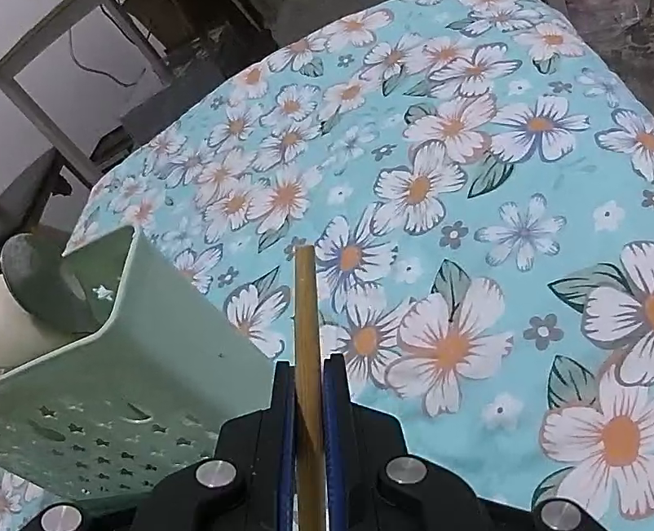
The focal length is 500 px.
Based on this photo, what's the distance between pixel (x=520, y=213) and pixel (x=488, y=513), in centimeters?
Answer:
21.7 centimeters
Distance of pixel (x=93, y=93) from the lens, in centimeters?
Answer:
184.2 centimeters
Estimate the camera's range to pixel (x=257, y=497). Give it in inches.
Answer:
3.0 inches
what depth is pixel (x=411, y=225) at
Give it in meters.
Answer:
0.299 meters
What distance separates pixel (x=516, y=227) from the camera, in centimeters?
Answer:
25.7 centimeters
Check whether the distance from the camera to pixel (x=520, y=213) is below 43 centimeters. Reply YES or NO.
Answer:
YES
